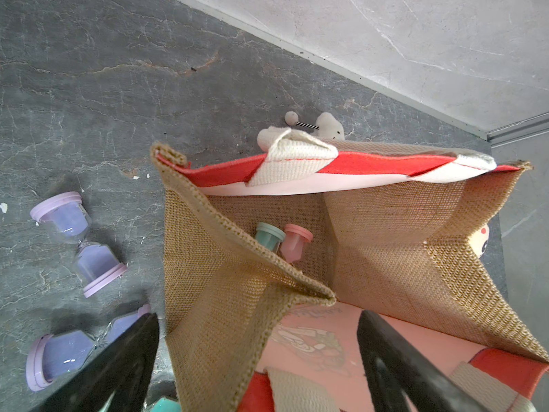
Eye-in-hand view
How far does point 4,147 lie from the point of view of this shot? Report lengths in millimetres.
Around 231 millimetres.
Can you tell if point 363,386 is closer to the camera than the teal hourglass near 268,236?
Yes.
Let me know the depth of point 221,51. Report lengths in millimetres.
Around 354 millimetres.
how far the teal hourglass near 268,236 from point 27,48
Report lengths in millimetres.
Around 368 millimetres.
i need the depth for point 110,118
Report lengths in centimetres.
Around 27.7 centimetres.
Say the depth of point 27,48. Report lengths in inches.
Around 9.7 inches.
